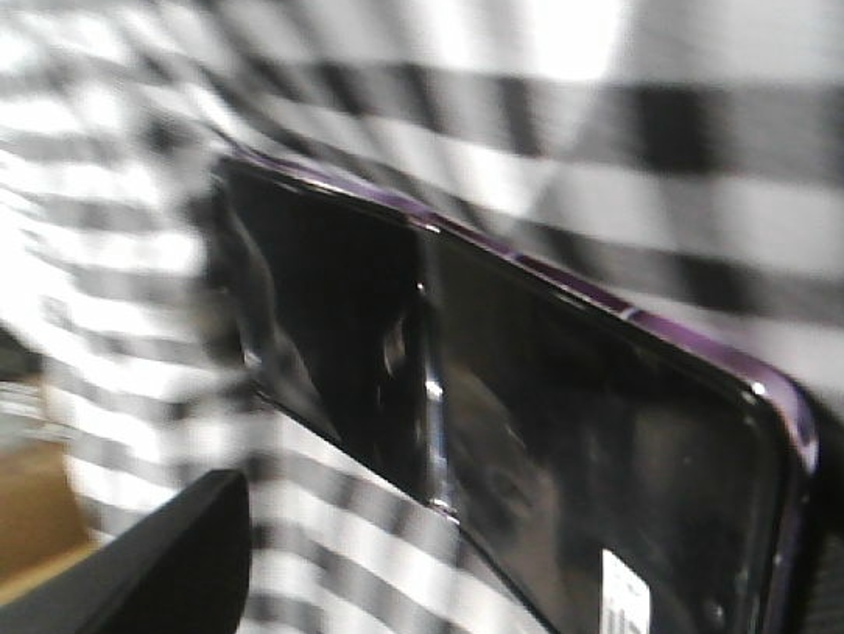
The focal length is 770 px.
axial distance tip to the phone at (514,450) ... 0.8 cm
